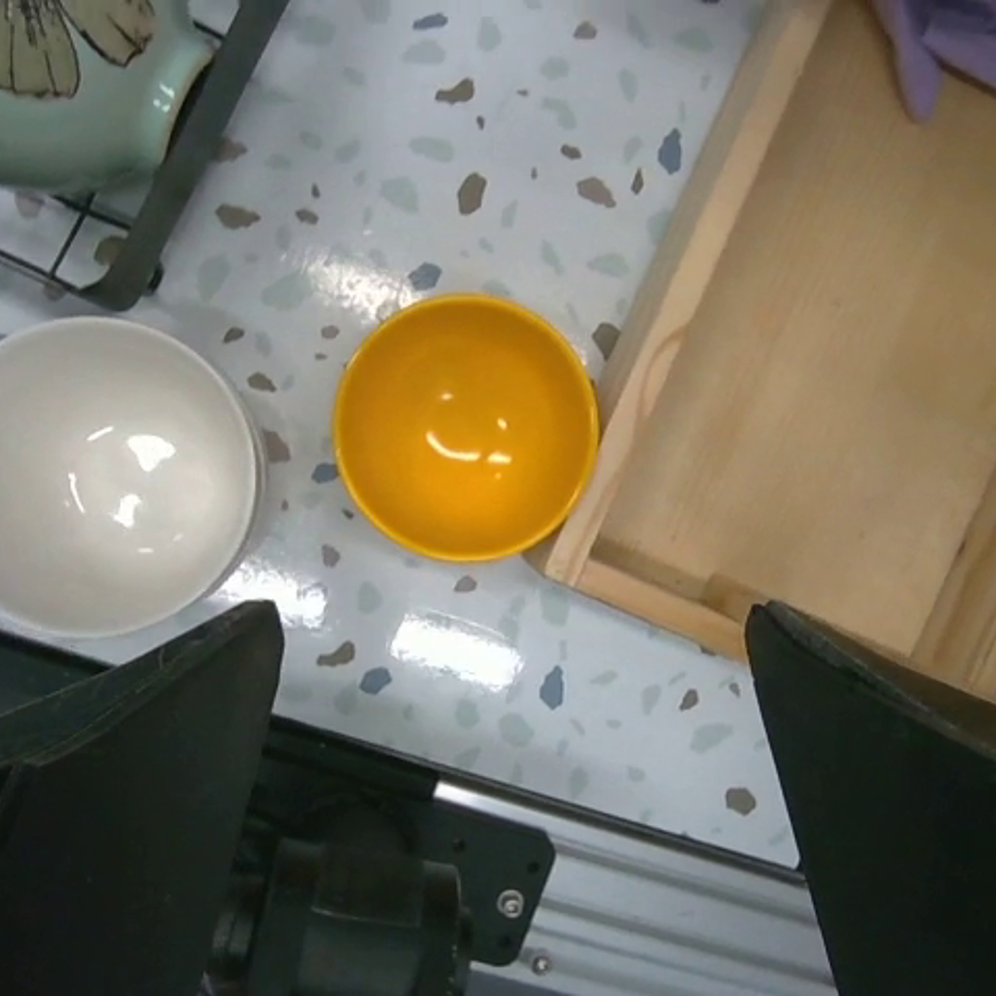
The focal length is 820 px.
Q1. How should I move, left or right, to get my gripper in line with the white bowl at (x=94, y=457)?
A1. Left.

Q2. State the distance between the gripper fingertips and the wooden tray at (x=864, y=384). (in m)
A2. 0.341 m.

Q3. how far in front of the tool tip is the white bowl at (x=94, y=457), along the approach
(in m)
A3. 0.173 m.

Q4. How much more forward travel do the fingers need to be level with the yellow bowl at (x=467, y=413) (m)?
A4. 0.191 m.

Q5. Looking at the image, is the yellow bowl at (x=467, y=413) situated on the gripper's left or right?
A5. Left.

